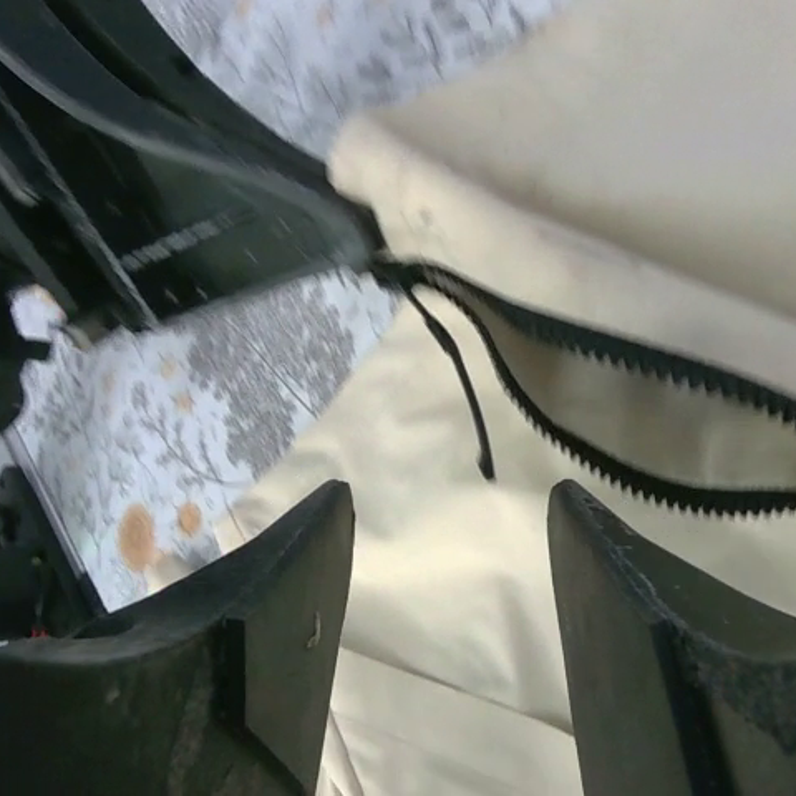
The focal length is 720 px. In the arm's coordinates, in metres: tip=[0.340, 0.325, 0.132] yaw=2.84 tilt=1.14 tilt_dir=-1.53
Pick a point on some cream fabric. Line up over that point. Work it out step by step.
Cream fabric: at (455, 582)
Where the gripper would land: (637, 501)
Offset right in the picture ≈ -0.081 m
Offset up in the picture ≈ -0.030 m
Picture right, in the arm's axes = (cos(yaw), sin(yaw)) = (cos(2.84), sin(2.84)) = (-0.955, 0.297)
Picture up, in the arm's axes = (-sin(yaw), cos(yaw)) = (-0.297, -0.955)
Move = offset right × picture right + offset up × picture up = -0.081 × (-0.955, 0.297) + (-0.030) × (-0.297, -0.955) = (0.086, 0.005) m
Target = tip + move = (0.340, 0.325) + (0.086, 0.005) = (0.426, 0.330) m
Distance to move = √(0.086² + 0.005²) = 0.086 m
Lined up before the move (within 0.02 m)? 0.086 ≥ 0.02, so no
